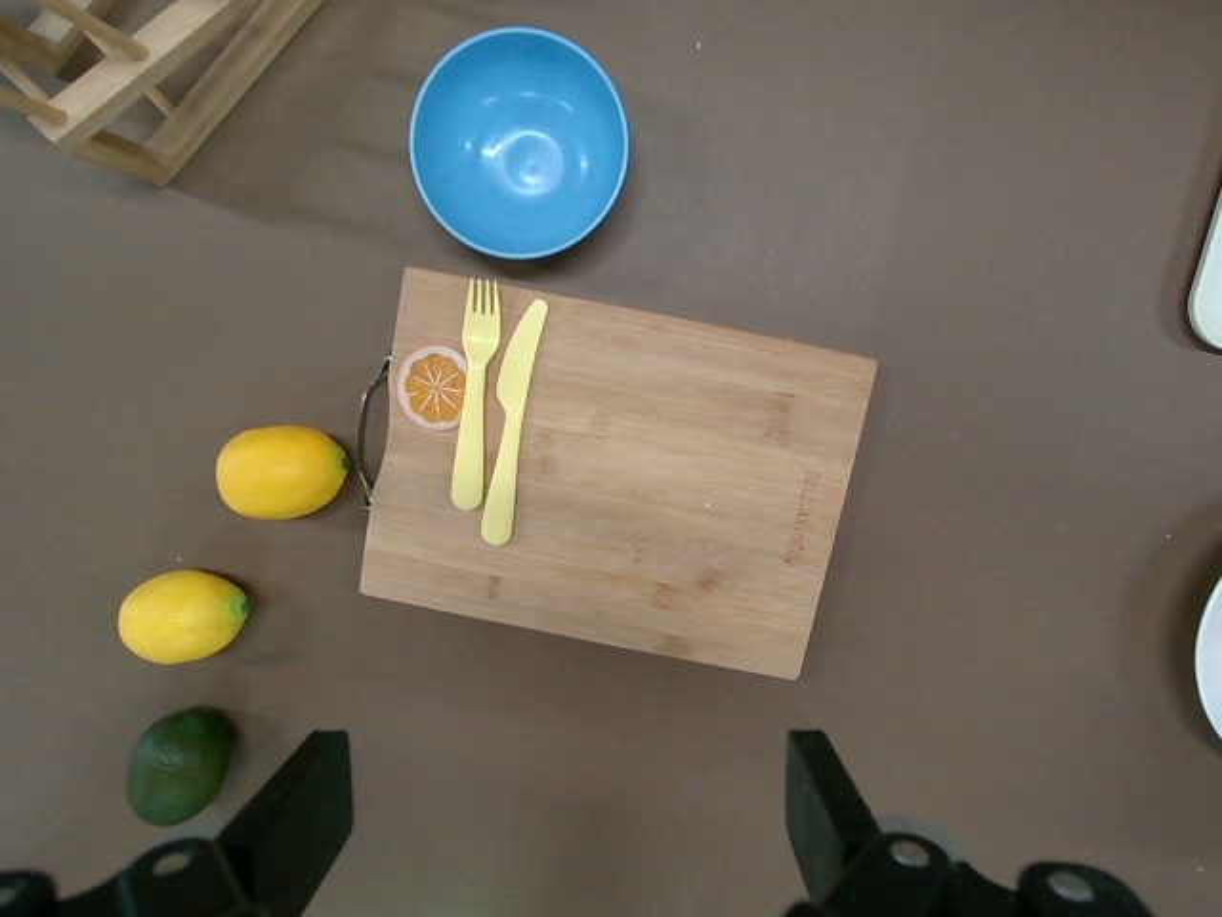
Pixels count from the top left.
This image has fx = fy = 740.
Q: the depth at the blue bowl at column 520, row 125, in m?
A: approximately 0.484 m
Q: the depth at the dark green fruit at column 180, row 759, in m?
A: approximately 0.516 m
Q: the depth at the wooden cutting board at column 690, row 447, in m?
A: approximately 0.515 m
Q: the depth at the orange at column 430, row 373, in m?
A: approximately 0.507 m
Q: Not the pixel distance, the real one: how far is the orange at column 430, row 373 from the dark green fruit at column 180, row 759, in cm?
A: approximately 32.4 cm
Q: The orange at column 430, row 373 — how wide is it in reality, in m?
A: approximately 0.046 m
